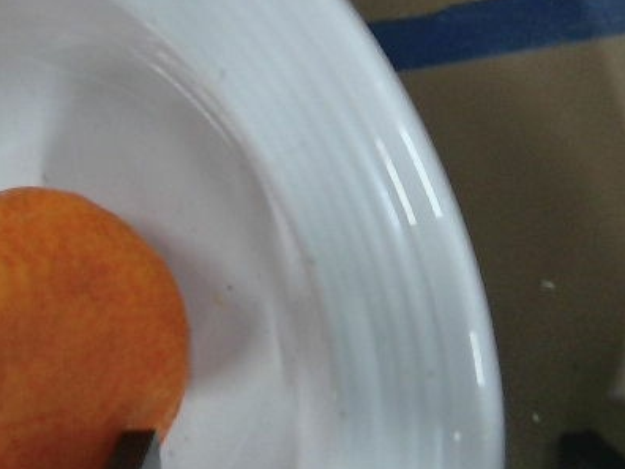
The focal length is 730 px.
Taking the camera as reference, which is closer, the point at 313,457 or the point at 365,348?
the point at 365,348

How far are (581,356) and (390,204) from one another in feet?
0.166

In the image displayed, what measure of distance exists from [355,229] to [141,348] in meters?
0.053

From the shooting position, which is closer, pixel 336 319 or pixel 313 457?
pixel 336 319

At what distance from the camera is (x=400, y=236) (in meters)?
0.107

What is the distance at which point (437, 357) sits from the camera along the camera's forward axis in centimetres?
11.1

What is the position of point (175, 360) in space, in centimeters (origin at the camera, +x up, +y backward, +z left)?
(-2.5, -14.9, 2.7)

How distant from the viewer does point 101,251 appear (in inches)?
5.50

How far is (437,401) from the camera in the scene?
11.4 centimetres

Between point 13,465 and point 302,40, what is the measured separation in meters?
0.085

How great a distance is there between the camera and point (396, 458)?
0.404ft

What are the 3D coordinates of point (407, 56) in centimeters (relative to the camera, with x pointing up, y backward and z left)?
(3.2, -12.9, -1.7)

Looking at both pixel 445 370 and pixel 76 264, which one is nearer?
pixel 445 370

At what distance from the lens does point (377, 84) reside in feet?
0.326

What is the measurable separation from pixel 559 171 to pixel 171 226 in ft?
0.273

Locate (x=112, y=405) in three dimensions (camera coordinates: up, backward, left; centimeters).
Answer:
(-3.1, -13.7, 3.7)

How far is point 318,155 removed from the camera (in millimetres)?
111

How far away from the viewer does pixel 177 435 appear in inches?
7.21

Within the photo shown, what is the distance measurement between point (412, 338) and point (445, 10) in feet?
0.182

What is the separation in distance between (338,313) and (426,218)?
2.7 centimetres

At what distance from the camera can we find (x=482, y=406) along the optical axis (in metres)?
0.109
